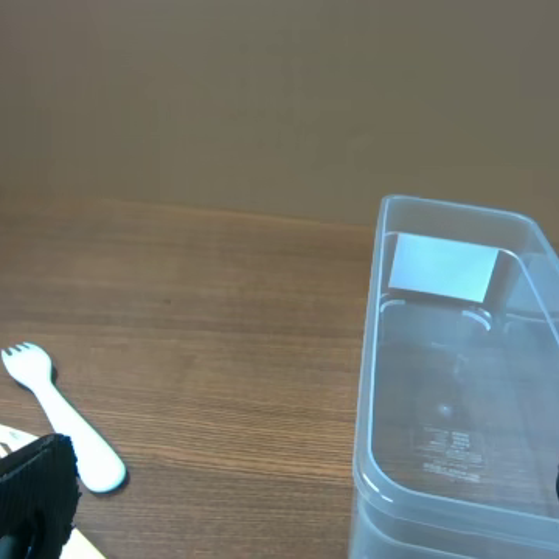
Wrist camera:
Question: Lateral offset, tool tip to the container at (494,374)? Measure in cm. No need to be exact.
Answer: 14 right

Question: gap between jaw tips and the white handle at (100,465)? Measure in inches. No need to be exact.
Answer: 9

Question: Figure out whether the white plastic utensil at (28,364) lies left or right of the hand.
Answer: left

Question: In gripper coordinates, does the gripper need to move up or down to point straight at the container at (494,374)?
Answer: down

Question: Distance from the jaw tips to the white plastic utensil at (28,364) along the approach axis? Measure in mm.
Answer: 214

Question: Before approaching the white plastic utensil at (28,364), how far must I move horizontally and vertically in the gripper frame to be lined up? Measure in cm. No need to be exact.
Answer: 20 left; 13 down

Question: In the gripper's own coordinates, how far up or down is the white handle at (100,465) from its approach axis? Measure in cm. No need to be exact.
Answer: 14 down

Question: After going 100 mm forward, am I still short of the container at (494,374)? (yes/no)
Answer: Yes

